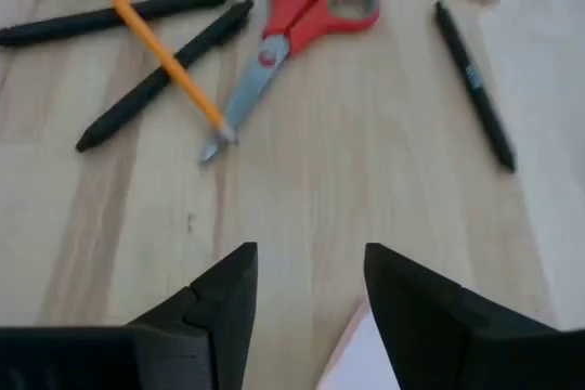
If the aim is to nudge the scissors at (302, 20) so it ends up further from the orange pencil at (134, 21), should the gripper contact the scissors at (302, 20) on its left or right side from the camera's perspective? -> left
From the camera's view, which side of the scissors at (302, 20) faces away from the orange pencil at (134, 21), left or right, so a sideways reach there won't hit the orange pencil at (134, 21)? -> right
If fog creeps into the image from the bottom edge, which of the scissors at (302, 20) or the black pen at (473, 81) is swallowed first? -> the black pen
